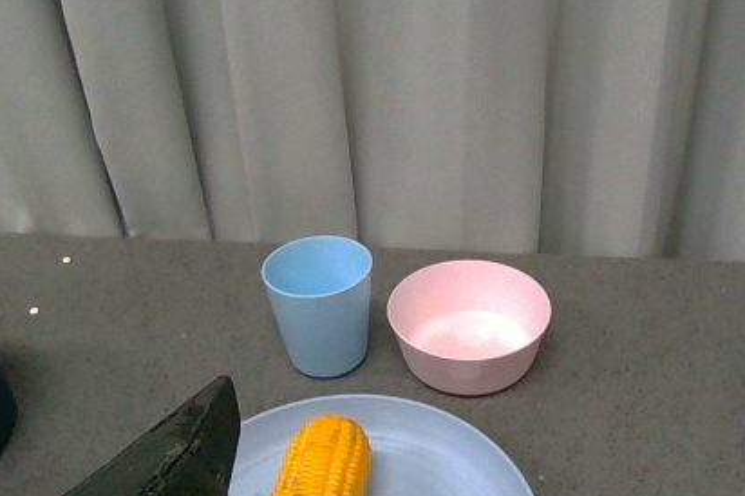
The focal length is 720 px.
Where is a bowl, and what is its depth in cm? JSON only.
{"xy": [469, 319], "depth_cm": 58.2}
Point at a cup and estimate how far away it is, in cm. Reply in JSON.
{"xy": [317, 277], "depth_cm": 55.1}
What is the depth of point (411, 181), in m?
0.659
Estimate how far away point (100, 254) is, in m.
0.681
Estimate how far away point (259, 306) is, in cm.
60.8
